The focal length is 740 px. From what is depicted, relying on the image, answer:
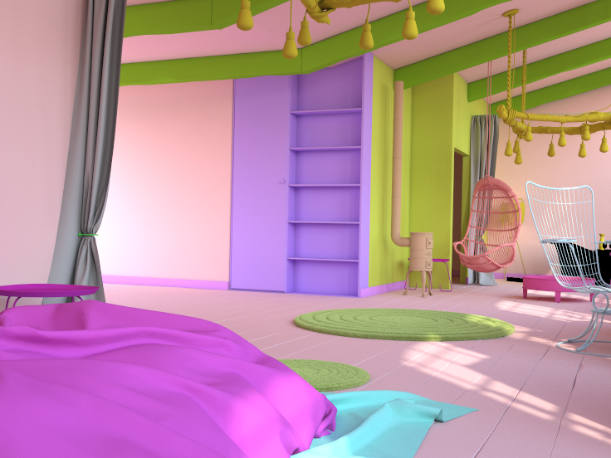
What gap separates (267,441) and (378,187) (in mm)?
7535

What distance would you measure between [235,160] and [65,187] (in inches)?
191

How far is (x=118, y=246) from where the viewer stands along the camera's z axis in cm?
1054

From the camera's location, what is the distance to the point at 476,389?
3864mm

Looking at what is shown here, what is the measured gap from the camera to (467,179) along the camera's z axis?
12.1 meters

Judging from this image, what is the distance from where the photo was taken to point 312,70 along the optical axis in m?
8.59

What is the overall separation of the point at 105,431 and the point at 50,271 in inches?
127

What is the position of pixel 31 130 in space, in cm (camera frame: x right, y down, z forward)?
(-176, -63, 472)

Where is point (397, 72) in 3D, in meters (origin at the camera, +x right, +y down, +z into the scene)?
(1.27, -2.16, 10.19)

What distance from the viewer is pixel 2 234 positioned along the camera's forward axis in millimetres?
4520

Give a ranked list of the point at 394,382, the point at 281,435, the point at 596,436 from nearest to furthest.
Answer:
1. the point at 281,435
2. the point at 596,436
3. the point at 394,382

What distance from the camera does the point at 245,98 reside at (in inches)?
382

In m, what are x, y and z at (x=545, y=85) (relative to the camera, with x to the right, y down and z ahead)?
(4.30, -2.56, 13.18)

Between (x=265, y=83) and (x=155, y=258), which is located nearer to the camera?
(x=265, y=83)

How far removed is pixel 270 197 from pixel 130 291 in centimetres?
214

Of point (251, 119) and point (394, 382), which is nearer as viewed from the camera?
point (394, 382)

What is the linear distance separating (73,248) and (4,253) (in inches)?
21.5

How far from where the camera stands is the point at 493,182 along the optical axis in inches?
398

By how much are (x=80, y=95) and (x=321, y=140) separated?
4822 mm

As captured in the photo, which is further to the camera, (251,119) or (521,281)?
(521,281)

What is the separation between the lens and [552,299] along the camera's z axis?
9.41 metres

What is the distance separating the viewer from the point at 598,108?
13.1 m

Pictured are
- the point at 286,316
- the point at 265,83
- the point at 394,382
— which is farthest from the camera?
the point at 265,83
